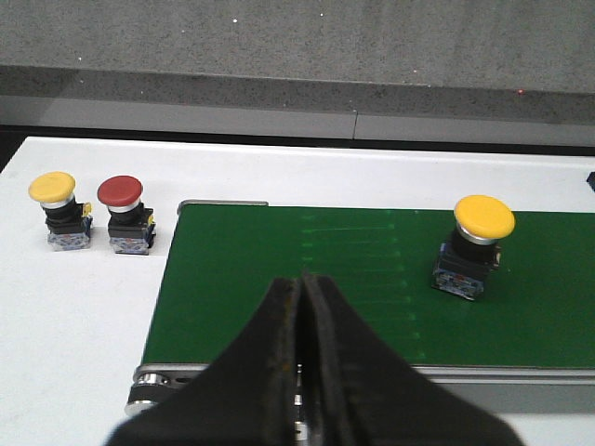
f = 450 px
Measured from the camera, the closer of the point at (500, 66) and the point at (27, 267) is the point at (27, 267).
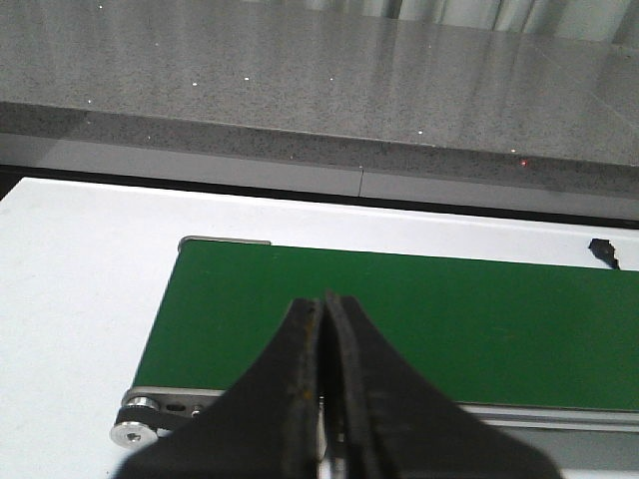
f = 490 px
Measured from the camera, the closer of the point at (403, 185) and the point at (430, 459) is the point at (430, 459).
